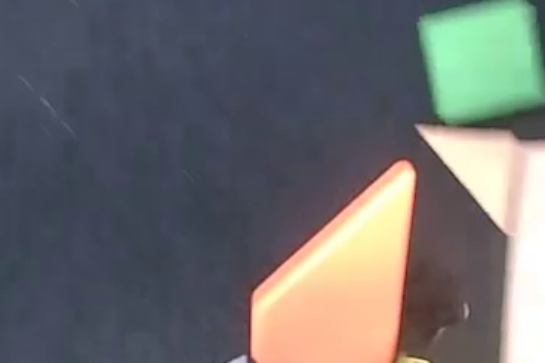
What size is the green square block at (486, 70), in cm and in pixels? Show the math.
Physical span ≈ 4.0 cm
Edges: (473, 3), (496, 118)
Span in pixels = sqrt((496 - 473)^2 + (118 - 3)^2) = 117 px
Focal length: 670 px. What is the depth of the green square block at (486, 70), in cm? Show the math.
Depth = focal length * physical span / span in pixels = 670 * 4.0 / 117 = 22.9 cm
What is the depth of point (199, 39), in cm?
23.9
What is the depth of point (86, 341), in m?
0.26
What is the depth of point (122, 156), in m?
0.25
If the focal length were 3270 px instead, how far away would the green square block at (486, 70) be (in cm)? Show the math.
Depth = focal length * physical span / span in pixels = 3270 * 4.0 / 117 = 111.8 cm
